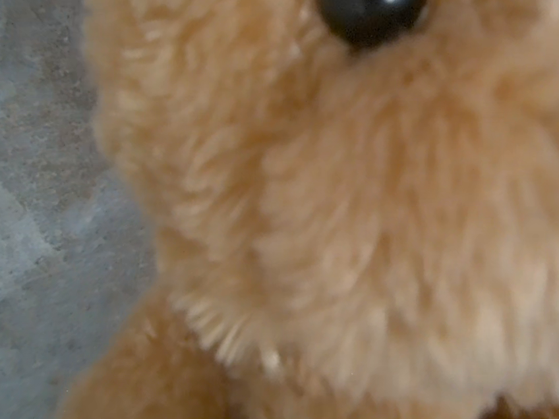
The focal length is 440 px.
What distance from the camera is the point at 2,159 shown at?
0.128m

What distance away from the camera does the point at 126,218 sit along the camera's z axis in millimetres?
134

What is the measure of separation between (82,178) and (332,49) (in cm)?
9.6

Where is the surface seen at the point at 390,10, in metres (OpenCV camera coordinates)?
(0.014, -0.023, 0.051)

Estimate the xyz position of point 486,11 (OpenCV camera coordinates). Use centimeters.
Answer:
(2.5, -2.2, 4.7)

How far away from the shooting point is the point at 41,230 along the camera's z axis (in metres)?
0.131

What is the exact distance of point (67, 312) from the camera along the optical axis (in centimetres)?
13.4

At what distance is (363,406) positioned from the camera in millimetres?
57

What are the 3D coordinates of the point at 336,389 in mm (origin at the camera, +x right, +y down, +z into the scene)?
(8, 21, 57)

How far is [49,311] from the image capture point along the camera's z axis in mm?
134

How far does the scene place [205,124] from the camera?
6.3cm

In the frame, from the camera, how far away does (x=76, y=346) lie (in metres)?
0.136

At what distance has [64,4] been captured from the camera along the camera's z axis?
125mm
